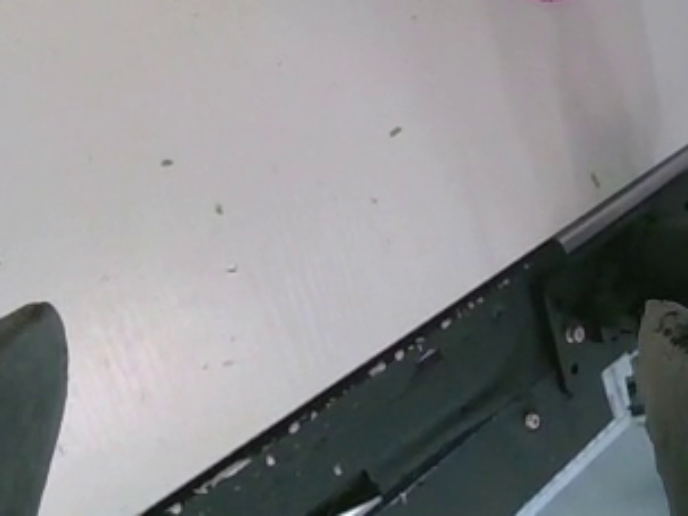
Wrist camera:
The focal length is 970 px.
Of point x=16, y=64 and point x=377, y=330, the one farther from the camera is point x=377, y=330.
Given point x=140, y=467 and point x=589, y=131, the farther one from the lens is point x=589, y=131.
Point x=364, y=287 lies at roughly 445 mm from the camera.
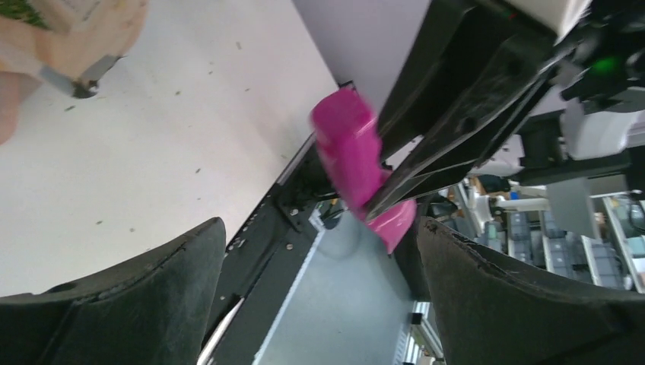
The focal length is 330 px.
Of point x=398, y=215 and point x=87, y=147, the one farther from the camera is point x=87, y=147.
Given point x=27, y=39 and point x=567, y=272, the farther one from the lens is point x=567, y=272.
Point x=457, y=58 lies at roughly 181 mm from the camera.
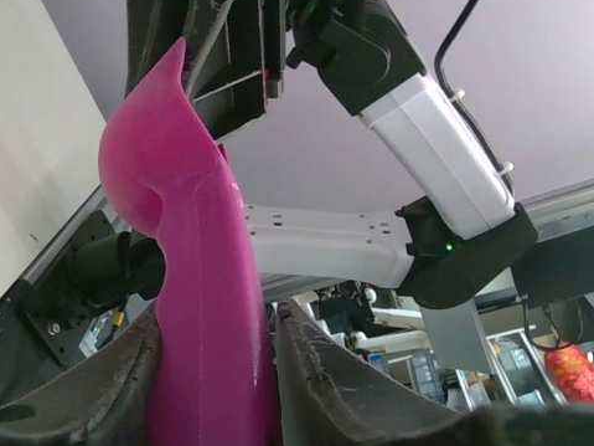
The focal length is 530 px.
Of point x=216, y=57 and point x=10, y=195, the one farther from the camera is point x=10, y=195.
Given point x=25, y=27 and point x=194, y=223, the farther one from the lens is point x=25, y=27.
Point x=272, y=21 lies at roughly 267 mm from the camera.
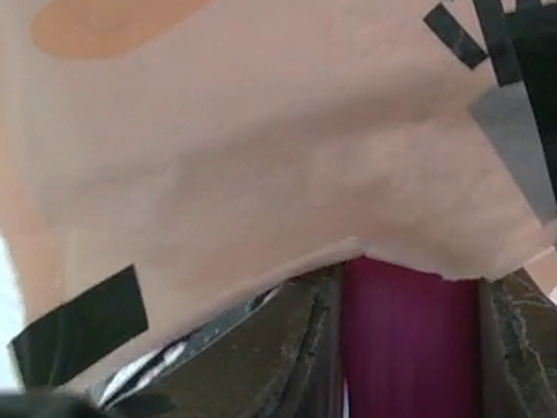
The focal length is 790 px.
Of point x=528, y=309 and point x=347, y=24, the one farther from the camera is point x=347, y=24.
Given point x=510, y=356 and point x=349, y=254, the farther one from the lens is point x=349, y=254.
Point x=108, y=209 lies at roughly 130 mm from the camera.
